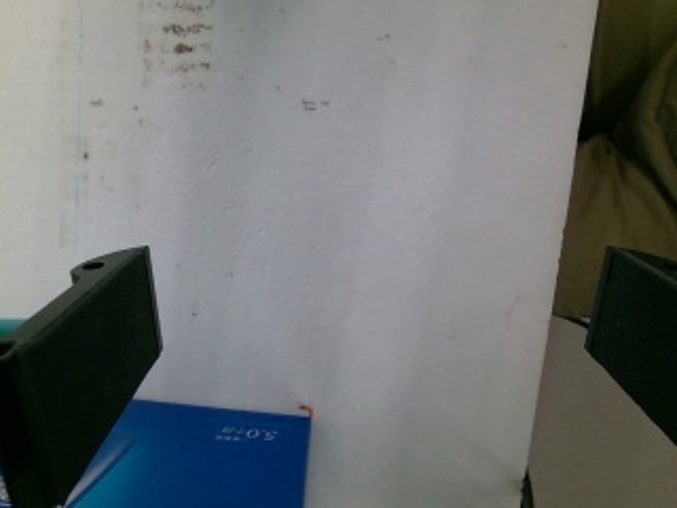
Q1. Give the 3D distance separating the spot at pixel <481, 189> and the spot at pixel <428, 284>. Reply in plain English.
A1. As the crow flies, the spot at pixel <481, 189> to the spot at pixel <428, 284> is 6.5 centimeters.

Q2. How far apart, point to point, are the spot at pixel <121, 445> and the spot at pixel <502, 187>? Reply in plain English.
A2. The vector from the spot at pixel <121, 445> to the spot at pixel <502, 187> has a length of 26.0 centimeters.

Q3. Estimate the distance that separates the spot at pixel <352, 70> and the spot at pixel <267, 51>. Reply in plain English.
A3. A string stretched from the spot at pixel <352, 70> to the spot at pixel <267, 51> would measure 5.0 centimeters.

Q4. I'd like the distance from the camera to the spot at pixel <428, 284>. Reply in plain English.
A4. The spot at pixel <428, 284> lies at roughly 28.2 centimeters from the camera.

